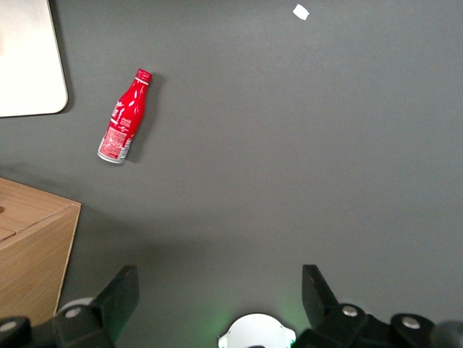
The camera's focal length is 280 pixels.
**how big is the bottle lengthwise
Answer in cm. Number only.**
19.4

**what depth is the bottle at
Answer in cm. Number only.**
53.3

